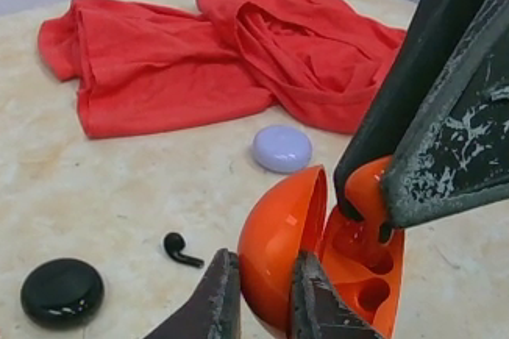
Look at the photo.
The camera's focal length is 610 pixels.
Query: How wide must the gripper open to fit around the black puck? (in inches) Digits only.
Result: 1.9
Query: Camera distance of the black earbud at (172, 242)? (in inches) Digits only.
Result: 16.4
